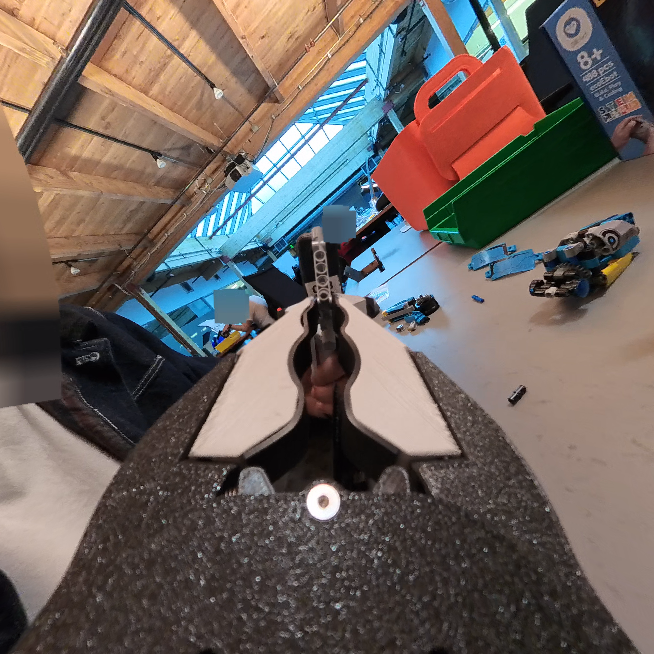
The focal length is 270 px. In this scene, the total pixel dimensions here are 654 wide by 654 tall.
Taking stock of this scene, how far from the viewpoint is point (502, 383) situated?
228 millimetres

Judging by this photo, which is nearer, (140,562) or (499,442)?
(140,562)

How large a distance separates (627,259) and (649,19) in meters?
0.272

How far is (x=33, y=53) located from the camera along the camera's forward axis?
1921 mm

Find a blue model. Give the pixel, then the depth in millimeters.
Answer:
[584, 261], 233 millimeters

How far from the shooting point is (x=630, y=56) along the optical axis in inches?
12.39

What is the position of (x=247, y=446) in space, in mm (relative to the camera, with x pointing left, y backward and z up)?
(19, -65, -28)

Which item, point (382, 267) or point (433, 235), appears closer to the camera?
point (433, 235)

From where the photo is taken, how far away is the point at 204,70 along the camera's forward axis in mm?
3344

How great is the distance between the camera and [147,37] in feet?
8.623

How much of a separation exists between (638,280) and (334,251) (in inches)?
10.27

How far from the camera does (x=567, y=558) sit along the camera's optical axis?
4.8 cm

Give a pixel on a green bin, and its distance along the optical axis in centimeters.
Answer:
[513,198], 46.3 centimeters

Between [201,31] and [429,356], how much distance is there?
434.4 cm

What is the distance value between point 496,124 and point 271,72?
16.536ft

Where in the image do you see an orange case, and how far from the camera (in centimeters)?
(460, 124), 60.9 centimeters

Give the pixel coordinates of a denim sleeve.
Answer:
(116, 371)

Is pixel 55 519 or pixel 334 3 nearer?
pixel 55 519

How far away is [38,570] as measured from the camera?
201 mm

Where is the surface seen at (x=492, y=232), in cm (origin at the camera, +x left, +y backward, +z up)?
(-29.4, -48.8, 16.9)

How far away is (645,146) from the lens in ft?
1.213
